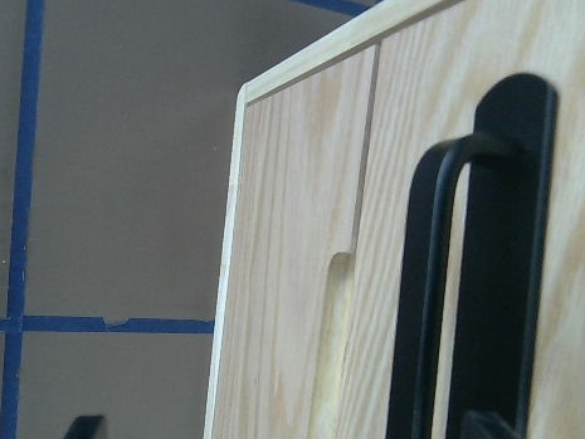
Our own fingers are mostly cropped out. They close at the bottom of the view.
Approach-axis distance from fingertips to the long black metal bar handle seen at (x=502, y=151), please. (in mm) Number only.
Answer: 22
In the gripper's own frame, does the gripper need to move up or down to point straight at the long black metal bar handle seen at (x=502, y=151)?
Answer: up
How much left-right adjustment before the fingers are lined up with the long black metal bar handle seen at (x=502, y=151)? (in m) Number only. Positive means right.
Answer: +0.061
